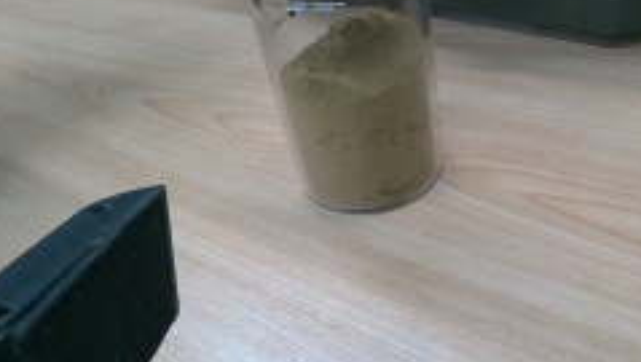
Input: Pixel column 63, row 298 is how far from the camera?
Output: 0.067 meters
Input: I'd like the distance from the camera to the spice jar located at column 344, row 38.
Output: 0.166 meters
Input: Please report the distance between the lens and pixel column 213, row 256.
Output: 0.205 meters
